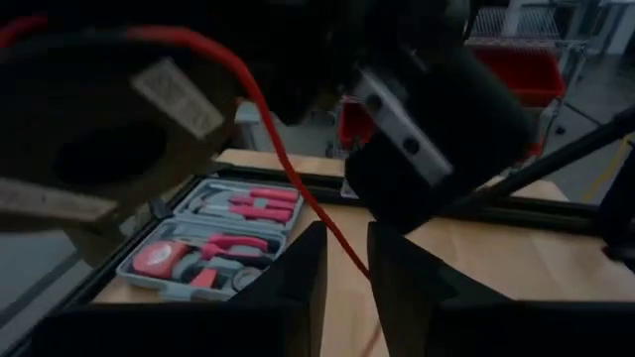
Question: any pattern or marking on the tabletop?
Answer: No clear pattern shows, just a plain light wood-coloured surface.

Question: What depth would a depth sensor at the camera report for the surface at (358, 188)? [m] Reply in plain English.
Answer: Depth: 0.125 metres.

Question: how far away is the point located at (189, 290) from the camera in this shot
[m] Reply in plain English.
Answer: About 0.387 metres.

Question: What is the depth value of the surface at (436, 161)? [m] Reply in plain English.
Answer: Looks like 0.105 metres.

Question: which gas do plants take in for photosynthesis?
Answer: Carbon dioxide

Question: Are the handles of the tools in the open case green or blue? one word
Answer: Pink

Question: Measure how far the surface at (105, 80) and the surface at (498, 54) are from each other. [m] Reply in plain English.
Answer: It comes to 2.090 metres.

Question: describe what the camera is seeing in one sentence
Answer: A dark gripper and a thin red cord are in front of a light wooden tabletop, with an open case of pink-handled tools on the left and red bins in the background.

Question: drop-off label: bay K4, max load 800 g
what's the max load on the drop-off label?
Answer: 800 g

